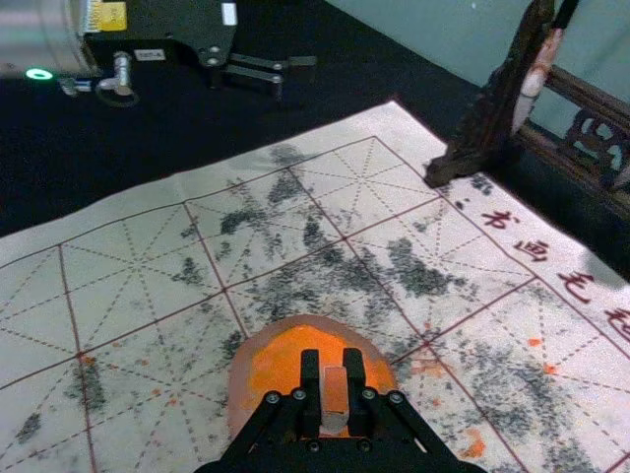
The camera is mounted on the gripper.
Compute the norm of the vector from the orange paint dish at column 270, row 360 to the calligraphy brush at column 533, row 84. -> Just about 24.4 cm.
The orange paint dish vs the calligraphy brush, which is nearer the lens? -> Closer: the orange paint dish
